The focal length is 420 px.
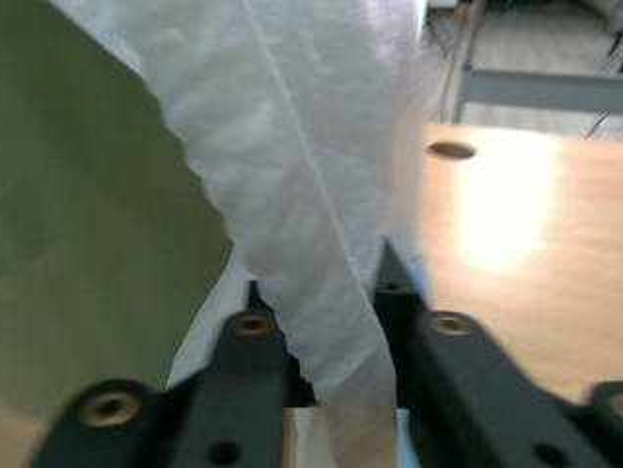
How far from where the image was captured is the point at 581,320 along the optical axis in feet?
0.816

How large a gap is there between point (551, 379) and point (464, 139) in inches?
12.99

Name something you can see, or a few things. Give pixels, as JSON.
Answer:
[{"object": "bucket wall", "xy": [24, 195]}, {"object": "bag", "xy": [306, 225]}]

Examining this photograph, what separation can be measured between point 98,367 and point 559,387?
22.0cm

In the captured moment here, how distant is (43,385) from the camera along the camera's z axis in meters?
0.185

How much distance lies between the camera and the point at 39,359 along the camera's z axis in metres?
0.179

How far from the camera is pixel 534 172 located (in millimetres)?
414

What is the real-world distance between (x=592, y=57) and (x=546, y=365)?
161.65 inches

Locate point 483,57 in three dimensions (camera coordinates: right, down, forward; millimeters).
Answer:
(1402, -1441, 3518)

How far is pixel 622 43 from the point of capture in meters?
3.674

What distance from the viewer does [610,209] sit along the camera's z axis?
1.163ft

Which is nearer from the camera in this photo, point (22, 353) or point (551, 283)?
point (22, 353)

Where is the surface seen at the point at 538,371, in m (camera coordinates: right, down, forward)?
(0.115, 0.070, 0.221)

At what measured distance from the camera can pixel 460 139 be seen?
0.488m

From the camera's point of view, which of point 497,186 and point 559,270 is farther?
point 497,186

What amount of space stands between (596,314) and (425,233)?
0.386 ft

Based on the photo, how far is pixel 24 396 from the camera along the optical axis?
0.619ft

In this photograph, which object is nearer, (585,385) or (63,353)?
(63,353)
